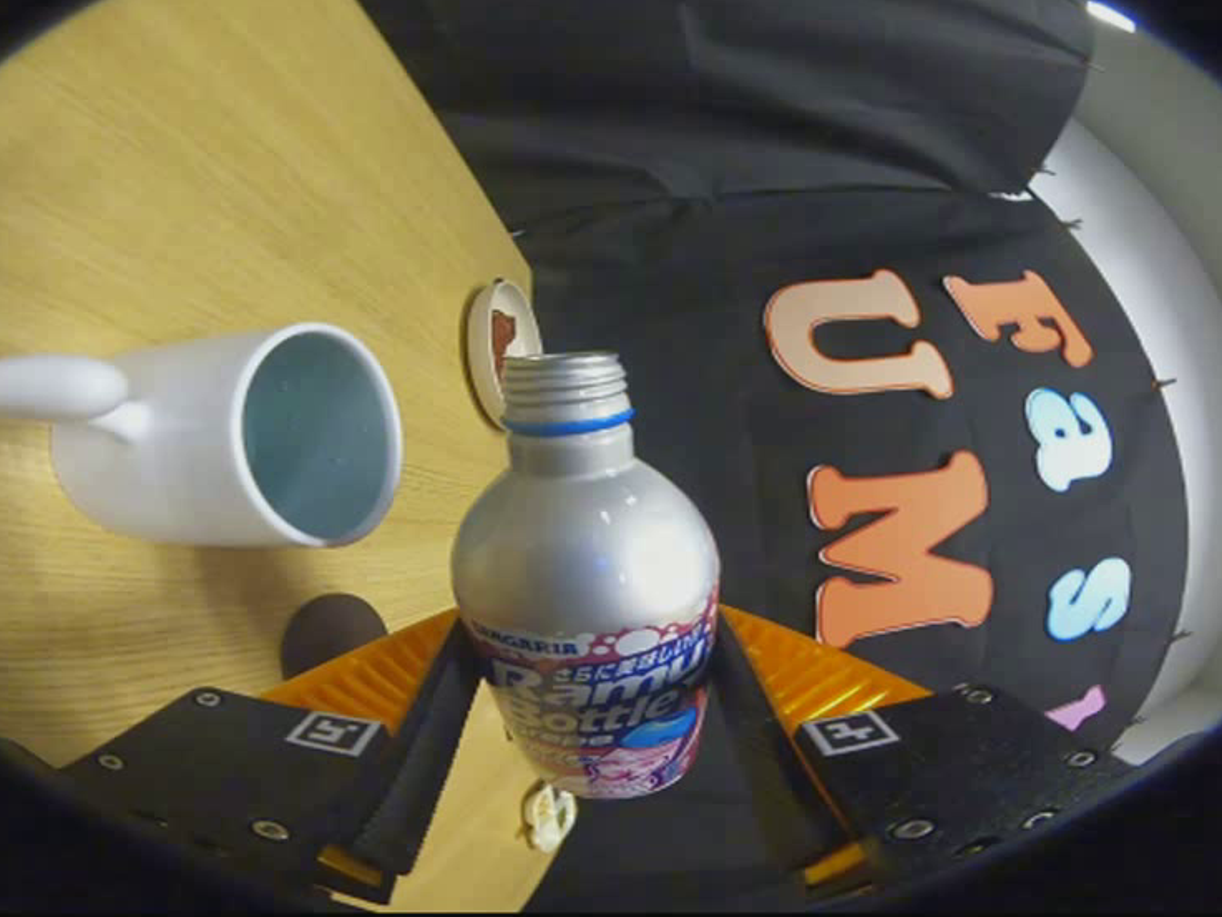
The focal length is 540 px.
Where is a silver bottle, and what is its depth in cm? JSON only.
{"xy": [585, 565], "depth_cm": 10.2}
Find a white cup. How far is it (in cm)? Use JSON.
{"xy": [229, 432], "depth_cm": 8.7}
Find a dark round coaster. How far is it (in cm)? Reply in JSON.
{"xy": [334, 627], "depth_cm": 24.4}
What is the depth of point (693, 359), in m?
0.787
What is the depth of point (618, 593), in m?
0.101
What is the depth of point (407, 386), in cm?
36.2
